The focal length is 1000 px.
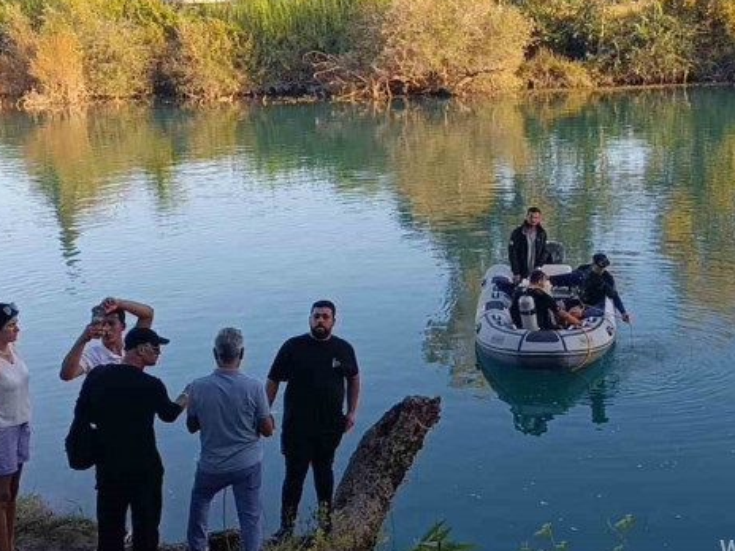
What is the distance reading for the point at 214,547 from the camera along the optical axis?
6.26 meters

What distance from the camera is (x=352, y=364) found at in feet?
20.8

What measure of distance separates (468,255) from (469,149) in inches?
546

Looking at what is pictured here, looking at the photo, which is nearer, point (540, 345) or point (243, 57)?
point (540, 345)

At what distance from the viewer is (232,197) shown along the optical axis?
927 inches

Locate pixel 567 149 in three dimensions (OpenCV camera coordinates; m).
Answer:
(5.86, -3.69, 28.85)

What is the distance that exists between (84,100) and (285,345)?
1912 inches

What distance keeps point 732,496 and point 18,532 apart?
5.37 meters

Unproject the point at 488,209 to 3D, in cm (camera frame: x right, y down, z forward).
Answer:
(248, -134, 2028)

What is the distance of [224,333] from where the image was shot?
5.52 m

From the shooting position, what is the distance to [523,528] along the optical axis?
7.76 meters

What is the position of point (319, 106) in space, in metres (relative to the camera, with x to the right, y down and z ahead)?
(-2.21, -7.82, 46.51)

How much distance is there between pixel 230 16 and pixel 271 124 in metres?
17.0

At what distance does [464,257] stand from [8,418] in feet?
37.4

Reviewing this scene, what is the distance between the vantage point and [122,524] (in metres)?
5.51

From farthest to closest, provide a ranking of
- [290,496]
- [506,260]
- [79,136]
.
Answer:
[79,136]
[506,260]
[290,496]

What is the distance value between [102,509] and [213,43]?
4865 cm

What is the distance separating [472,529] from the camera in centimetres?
779

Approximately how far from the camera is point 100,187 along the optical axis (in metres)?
25.4

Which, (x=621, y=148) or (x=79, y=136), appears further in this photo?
(x=79, y=136)

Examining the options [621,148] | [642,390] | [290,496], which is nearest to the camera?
[290,496]

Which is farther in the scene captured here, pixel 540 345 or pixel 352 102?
pixel 352 102

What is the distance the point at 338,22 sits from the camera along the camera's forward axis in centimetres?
5197
